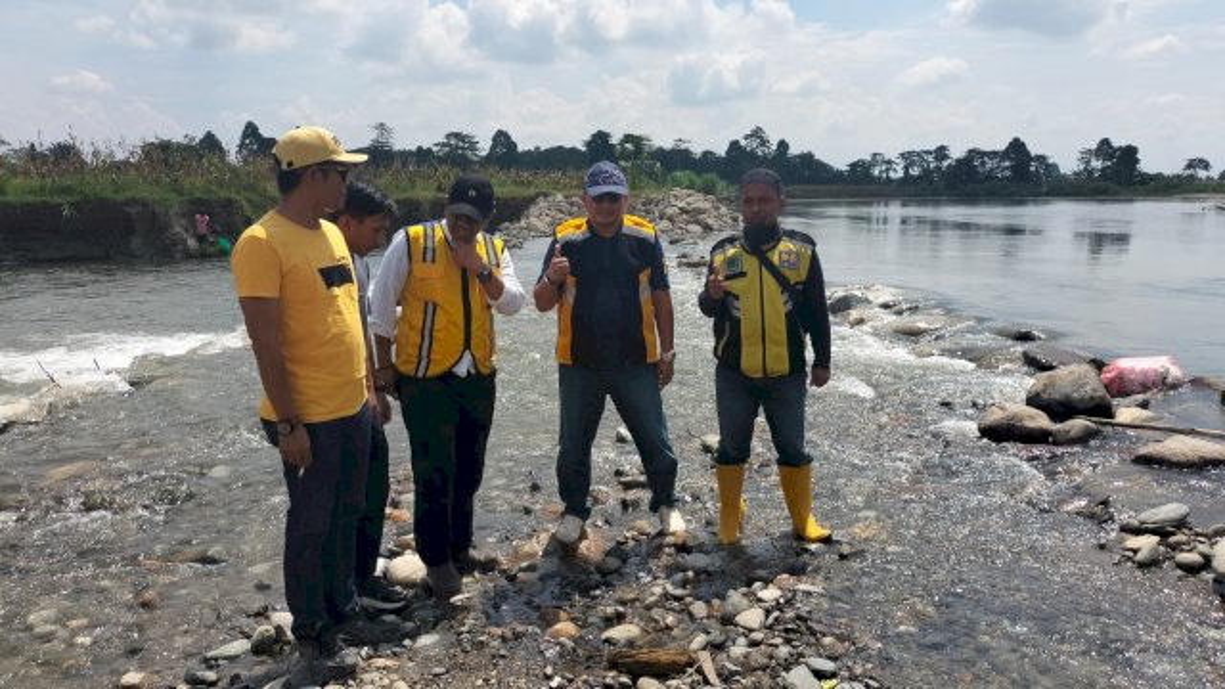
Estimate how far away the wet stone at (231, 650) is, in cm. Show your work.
Endpoints: (204, 658), (250, 643)
True size ≈ 26.5 cm
Apparent size = √((250 - 204)² + (658 - 643)²) = 48 px
Focal length ≈ 860 px
Depth = focal length · true size / apparent size = 860 · 26.5 / 48 = 474.8 cm
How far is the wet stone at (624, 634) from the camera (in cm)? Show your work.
Endpoints: (600, 637), (642, 630)
True size ≈ 24.0 cm
Apparent size = √((642 - 600)² + (637 - 630)²) = 43 px
Depth = focal length · true size / apparent size = 860 · 24.0 / 43 = 480.0 cm
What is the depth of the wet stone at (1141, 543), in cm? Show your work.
Endpoints: (1122, 545), (1160, 541)
True size ≈ 27.0 cm
Apparent size = √((1160 - 1122)² + (545 - 541)²) = 38 px
Depth = focal length · true size / apparent size = 860 · 27.0 / 38 = 611.1 cm
